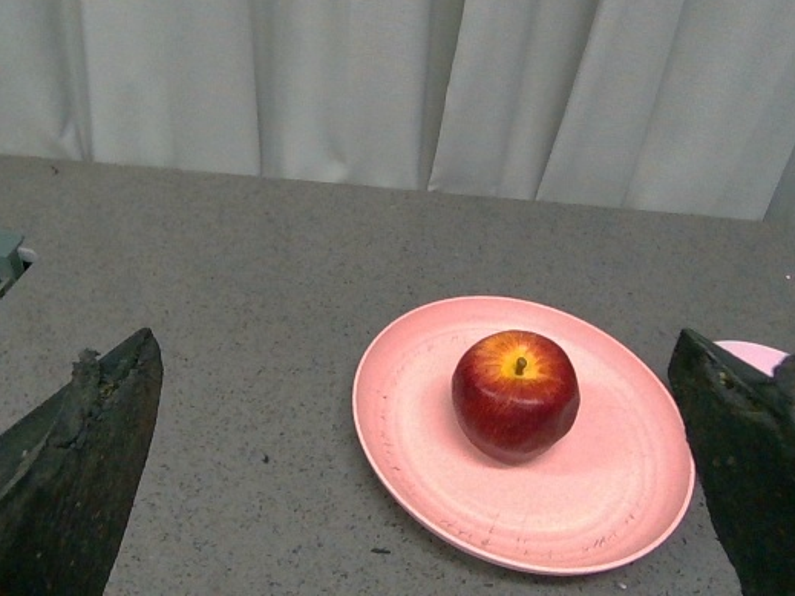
Given a 110 mm finger opening, is the apple seen at 515,382 too wide?
Nope

For moving the apple seen at 515,382 to the plate seen at 604,497, state the direction in the image: up or down.
down

